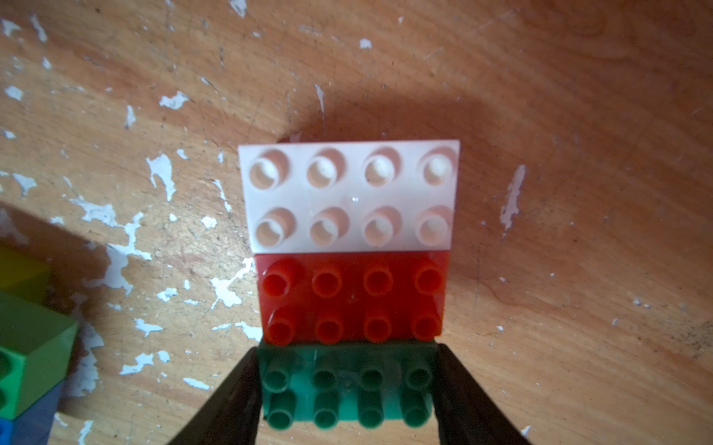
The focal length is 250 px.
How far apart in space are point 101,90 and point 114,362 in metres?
0.12

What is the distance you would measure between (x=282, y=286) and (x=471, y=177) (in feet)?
0.27

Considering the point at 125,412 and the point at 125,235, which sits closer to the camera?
the point at 125,235

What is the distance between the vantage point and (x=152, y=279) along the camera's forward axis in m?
0.11

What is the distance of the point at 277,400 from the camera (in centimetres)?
8.6

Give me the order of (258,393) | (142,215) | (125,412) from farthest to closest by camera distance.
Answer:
(125,412) → (142,215) → (258,393)

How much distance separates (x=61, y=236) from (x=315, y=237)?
4.67 inches

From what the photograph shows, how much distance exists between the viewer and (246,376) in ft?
0.26

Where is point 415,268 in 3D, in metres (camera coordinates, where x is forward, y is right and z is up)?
(0.080, 0.021, -0.015)

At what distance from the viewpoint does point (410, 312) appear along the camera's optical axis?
0.09 m

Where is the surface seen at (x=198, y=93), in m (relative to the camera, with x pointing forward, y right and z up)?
(0.094, -0.057, 0.043)

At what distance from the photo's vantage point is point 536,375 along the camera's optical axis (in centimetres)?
13.1

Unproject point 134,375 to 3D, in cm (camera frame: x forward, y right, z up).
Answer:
(12.8, -11.0, -7.6)

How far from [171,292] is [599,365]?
217mm

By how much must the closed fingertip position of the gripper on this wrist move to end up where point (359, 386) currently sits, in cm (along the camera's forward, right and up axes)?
(-0.7, 0.3, -0.5)

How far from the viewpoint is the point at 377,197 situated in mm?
76

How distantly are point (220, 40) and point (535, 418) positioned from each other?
0.746 ft

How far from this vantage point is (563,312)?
0.397 ft

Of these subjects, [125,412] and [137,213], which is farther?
[125,412]

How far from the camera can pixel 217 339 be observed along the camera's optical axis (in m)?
0.12

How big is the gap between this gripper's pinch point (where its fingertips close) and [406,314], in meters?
0.03

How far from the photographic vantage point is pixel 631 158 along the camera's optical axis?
0.10 meters

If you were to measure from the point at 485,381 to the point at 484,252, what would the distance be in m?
0.07

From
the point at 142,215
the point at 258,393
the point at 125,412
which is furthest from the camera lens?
the point at 125,412

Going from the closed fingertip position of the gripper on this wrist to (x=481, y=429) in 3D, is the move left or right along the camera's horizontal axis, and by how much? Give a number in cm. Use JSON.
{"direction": "right", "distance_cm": 3.3}

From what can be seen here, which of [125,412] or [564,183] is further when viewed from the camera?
[125,412]

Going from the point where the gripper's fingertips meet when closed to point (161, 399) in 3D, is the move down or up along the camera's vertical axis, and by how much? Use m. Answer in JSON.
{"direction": "down", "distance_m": 0.040}
